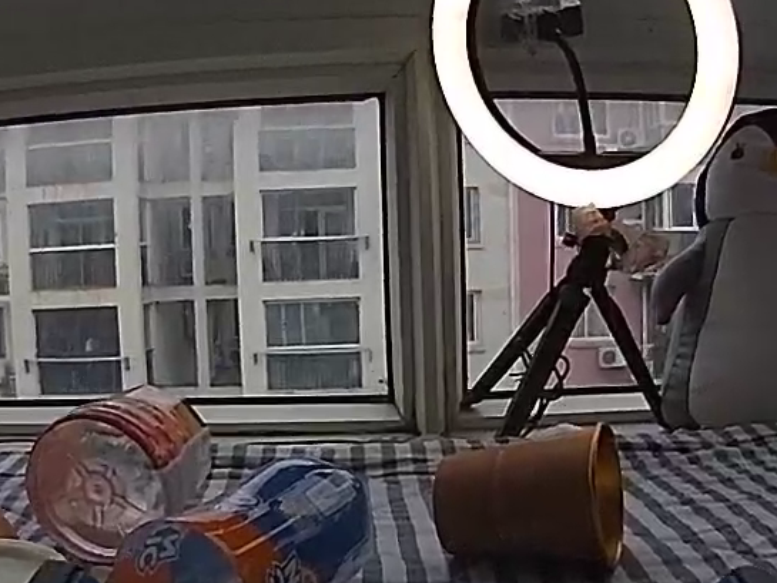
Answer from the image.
A grasp on the brown cup @ (536, 499) requires a jaw opening of about 0.058 m.
In camera coordinates, the tripod @ (543, 331) has a depth of 0.750 m.
The object referred to as the brown cup @ (536, 499) is roughly 0.099 m long.
